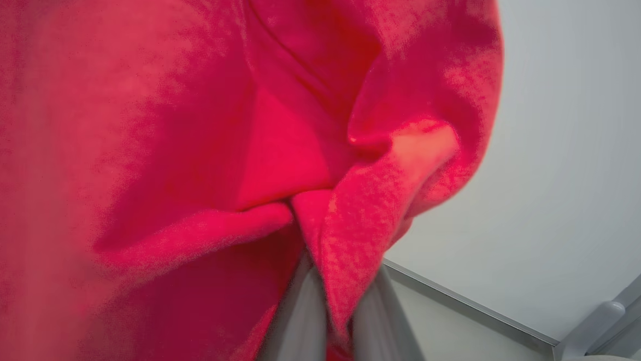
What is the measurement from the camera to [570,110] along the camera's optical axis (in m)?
0.402

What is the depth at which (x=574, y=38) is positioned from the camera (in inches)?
14.44

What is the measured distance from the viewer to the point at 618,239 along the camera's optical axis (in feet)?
1.400

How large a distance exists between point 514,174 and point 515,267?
0.687ft

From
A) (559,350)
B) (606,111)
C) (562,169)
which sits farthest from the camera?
(559,350)

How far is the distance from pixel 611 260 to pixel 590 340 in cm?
19.2

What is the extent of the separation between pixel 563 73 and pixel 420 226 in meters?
0.379

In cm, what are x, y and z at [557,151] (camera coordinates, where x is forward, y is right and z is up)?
(43.0, 40.0, 5.0)

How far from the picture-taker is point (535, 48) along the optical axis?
0.395 meters

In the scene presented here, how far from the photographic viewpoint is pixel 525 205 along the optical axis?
0.485m

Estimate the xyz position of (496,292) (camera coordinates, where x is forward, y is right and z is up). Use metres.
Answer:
(0.579, 0.398, -0.253)

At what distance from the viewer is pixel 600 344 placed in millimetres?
491

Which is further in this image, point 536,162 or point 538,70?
point 536,162

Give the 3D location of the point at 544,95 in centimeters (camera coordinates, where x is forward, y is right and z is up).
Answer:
(41.2, 36.1, 13.7)

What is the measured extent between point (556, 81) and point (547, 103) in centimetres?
3.4

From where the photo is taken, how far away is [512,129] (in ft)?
1.482

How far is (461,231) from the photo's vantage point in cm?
56.7

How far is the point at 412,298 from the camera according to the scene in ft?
2.285

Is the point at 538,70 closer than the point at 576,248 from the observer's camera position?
Yes

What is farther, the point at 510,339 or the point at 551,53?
the point at 510,339

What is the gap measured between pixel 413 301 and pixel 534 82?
562 mm

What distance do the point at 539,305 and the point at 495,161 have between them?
0.341 m

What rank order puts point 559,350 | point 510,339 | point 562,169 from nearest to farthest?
point 562,169
point 559,350
point 510,339
